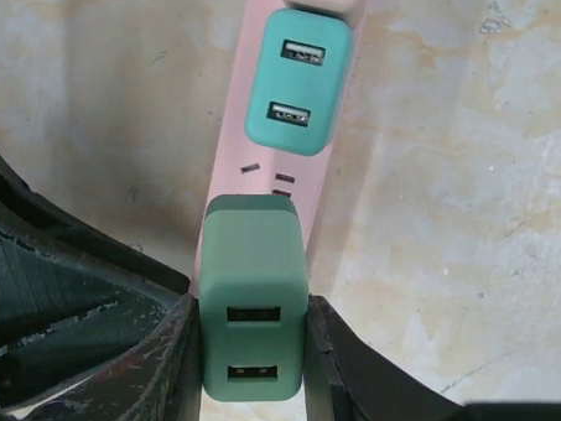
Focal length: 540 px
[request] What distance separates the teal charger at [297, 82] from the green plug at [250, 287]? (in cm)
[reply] 6.9 cm
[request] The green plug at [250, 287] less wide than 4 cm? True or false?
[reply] True
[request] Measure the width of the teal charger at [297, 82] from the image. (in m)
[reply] 0.027 m
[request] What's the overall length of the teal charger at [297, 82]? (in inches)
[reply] 1.6 in
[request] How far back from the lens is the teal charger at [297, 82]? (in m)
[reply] 0.159 m
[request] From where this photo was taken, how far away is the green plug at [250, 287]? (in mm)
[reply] 122 mm
